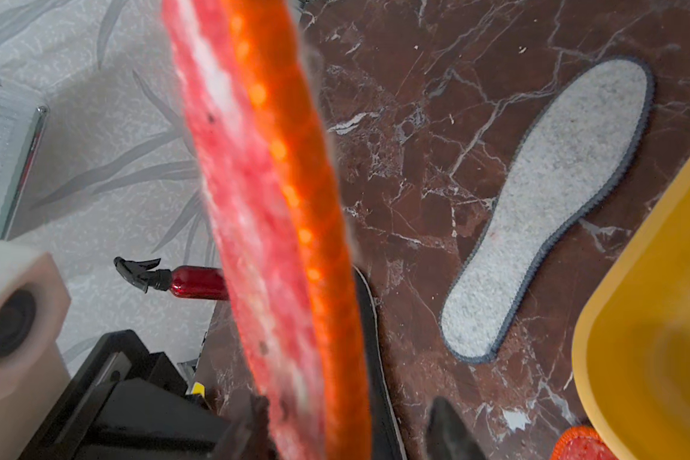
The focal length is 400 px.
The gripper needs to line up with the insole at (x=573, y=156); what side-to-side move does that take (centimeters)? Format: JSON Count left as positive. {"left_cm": -17.7}
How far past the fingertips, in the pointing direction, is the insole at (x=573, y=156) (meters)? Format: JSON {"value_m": 0.227}
